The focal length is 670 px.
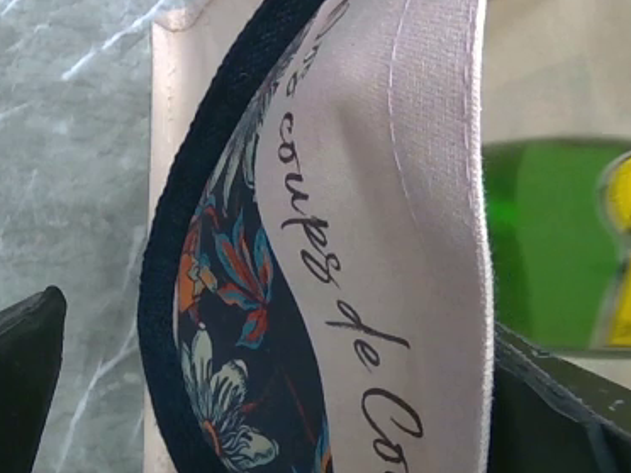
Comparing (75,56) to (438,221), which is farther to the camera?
(75,56)

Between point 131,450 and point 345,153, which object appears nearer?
point 345,153

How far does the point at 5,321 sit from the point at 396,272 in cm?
7.4

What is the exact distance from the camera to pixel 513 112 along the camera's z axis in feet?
1.097

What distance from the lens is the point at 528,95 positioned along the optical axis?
1.070 feet

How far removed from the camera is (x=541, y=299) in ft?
0.592

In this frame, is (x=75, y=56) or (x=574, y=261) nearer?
(x=574, y=261)

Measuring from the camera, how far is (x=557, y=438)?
0.296 ft

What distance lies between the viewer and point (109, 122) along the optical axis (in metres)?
0.341

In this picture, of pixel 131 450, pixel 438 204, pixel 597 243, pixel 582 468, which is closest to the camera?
pixel 582 468

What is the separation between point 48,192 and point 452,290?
0.842 ft

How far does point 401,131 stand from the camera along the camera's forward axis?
122mm

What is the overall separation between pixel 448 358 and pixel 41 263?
0.248 m

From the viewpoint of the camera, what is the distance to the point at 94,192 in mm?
330

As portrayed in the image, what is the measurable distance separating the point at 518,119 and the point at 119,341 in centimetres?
22.5

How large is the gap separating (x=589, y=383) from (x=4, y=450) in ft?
0.322

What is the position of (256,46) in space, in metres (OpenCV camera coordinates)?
(-0.016, -0.051, 0.177)

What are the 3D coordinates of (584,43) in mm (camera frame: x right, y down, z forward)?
(119, -86, 299)

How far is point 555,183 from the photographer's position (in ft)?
0.600

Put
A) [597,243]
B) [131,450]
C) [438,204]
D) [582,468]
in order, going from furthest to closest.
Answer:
[131,450], [597,243], [438,204], [582,468]

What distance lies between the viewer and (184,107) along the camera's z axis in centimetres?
35.6

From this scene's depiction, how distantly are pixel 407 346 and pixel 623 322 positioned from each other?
75mm

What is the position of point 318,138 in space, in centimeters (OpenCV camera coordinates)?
(0.0, -2.0, 13.8)
